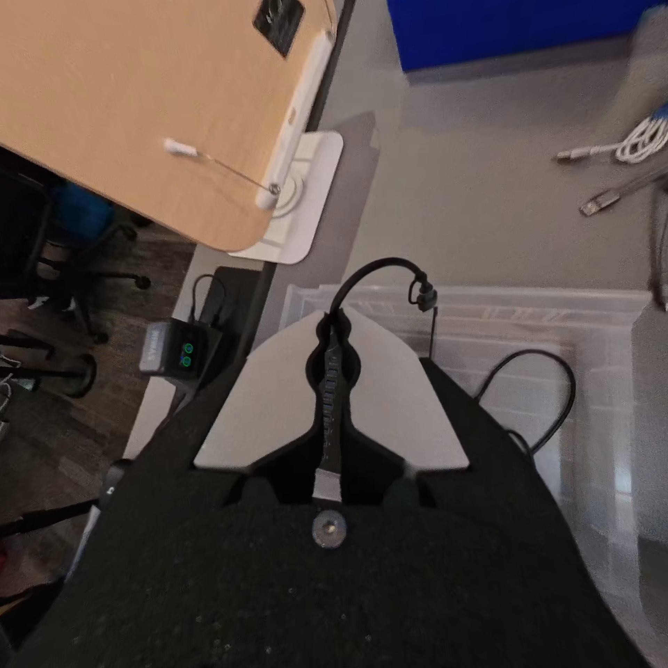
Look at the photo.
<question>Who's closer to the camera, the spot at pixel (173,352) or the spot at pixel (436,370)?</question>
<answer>spot at pixel (436,370)</answer>
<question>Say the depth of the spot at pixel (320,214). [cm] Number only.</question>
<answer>42.1</answer>
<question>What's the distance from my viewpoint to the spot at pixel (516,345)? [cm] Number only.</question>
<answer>29.6</answer>
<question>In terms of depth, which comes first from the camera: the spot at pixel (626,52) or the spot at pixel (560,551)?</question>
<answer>spot at pixel (560,551)</answer>
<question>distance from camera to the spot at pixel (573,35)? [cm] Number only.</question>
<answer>33.6</answer>
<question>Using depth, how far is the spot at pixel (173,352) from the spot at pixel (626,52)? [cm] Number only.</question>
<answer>64.6</answer>
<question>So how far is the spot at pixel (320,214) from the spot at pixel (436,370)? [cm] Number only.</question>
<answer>38.6</answer>
